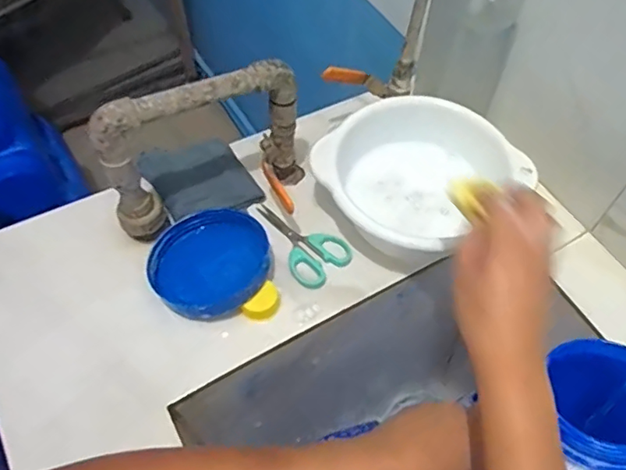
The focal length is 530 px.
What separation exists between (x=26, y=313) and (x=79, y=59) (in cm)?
186.1

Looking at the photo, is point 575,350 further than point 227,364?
No

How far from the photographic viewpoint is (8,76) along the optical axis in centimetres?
125.2

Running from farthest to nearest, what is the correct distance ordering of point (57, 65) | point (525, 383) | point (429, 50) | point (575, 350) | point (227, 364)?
point (57, 65)
point (429, 50)
point (227, 364)
point (575, 350)
point (525, 383)

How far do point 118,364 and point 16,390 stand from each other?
0.306 ft

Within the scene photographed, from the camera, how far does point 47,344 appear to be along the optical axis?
542 mm

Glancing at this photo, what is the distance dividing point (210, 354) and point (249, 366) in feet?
0.137

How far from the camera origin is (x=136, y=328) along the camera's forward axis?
541mm

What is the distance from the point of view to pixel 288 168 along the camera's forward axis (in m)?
0.630

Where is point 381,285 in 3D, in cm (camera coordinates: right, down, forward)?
(7.5, 5.4, 57.0)

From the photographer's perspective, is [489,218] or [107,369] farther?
[107,369]

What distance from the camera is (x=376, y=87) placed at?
2.100 ft

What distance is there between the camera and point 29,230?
1.957 ft

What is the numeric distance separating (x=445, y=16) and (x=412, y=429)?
427 mm

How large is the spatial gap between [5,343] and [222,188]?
0.263 m

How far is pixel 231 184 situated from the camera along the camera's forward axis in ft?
2.041

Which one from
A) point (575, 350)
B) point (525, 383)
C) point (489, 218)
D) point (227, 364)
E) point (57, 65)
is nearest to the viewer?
point (525, 383)

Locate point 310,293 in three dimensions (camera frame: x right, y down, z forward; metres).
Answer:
(-0.001, 0.061, 0.558)

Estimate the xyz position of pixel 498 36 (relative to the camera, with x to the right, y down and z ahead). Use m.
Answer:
(0.201, -0.214, 0.567)

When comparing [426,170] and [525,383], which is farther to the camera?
[426,170]

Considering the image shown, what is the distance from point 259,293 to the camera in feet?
1.771

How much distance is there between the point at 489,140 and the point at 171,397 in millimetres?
418

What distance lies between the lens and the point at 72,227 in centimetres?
59.5
